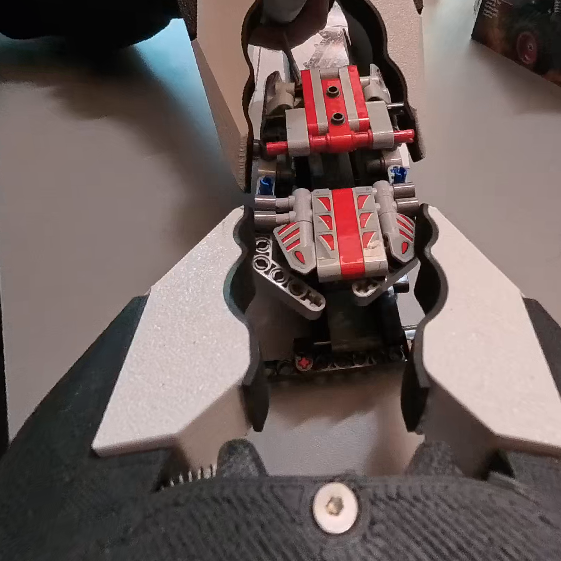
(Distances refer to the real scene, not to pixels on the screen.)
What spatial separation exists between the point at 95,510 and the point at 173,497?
1.2 centimetres

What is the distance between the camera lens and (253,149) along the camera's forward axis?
164 millimetres

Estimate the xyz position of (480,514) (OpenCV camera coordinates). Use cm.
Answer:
(2.6, 3.0, 4.9)

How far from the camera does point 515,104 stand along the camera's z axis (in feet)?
0.92

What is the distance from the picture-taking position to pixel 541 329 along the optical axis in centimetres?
7.5

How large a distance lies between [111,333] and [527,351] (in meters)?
0.09

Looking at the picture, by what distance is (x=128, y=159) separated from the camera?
27.0 cm

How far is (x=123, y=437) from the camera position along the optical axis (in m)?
0.07

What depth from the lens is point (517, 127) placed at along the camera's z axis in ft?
0.87

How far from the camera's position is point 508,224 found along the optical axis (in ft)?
0.71

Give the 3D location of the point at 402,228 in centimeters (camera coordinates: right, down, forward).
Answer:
(4.4, -1.9, 12.9)

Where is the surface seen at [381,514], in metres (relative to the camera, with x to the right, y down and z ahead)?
(0.014, 0.030, 0.051)

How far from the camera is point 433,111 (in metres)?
0.28

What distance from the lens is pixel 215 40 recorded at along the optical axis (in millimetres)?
153

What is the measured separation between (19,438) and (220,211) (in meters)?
0.18
